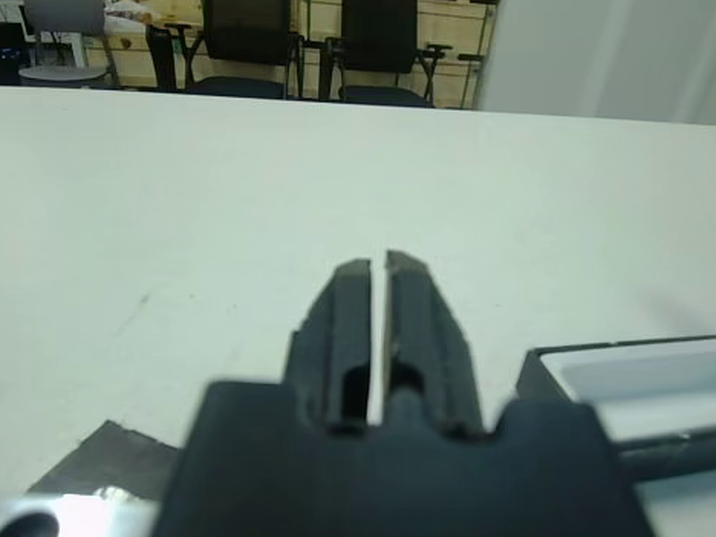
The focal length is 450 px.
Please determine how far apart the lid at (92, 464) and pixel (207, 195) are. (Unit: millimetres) 245
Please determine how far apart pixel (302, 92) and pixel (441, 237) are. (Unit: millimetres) 2435
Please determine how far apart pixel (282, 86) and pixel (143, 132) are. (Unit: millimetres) 2017
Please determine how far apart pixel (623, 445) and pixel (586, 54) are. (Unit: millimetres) 2762
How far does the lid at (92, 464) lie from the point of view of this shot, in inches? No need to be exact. 4
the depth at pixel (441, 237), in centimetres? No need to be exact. 30
